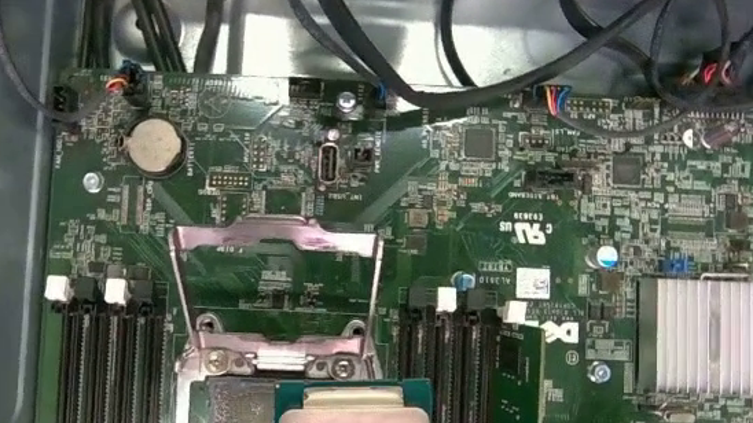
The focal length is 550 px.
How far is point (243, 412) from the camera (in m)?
0.197
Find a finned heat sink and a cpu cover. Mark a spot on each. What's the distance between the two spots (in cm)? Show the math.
Finned heat sink: at (704, 337), depth ≈ 19.7 cm
Cpu cover: at (274, 284), depth ≈ 20.5 cm
Difference in the image plane ≈ 15.9 cm
Depth difference = 20.5 - 19.7 = 0.8 cm
Straight-line distance = √(difference in the image plane² + depth difference²) = √(15.9² + 0.8²) = 15.9 cm
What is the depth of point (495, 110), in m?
0.211
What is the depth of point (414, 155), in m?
0.209
